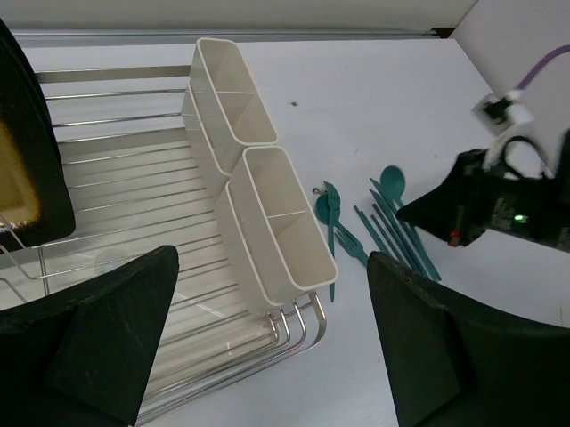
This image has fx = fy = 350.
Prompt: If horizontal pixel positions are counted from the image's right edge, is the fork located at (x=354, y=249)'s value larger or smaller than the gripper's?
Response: Smaller.

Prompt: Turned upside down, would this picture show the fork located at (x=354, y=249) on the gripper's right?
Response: No.

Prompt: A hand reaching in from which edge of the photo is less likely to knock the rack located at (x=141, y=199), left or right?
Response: Right.

